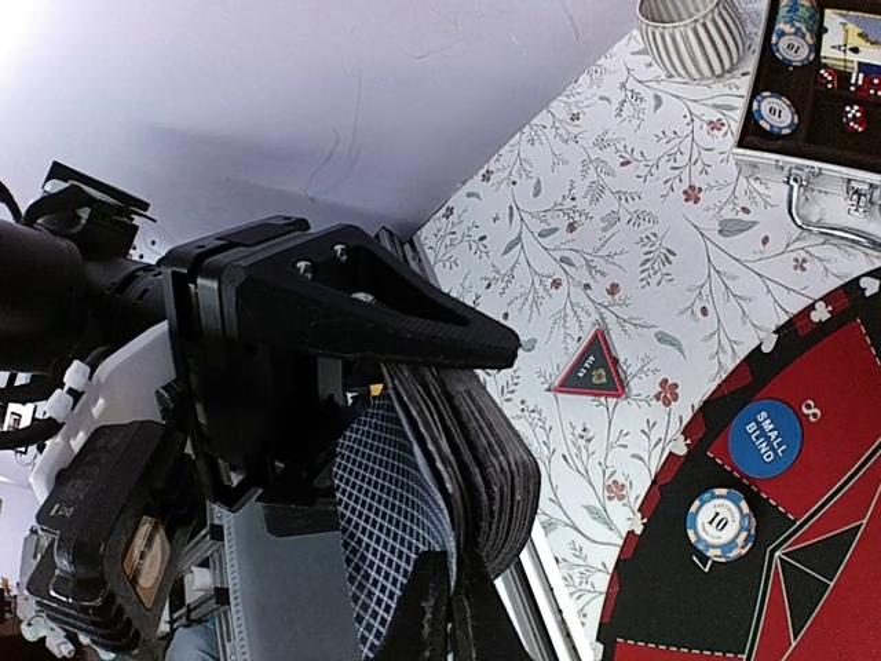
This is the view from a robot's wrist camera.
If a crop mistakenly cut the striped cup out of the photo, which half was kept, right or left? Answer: left
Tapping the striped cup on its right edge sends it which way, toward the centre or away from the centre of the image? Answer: toward the centre
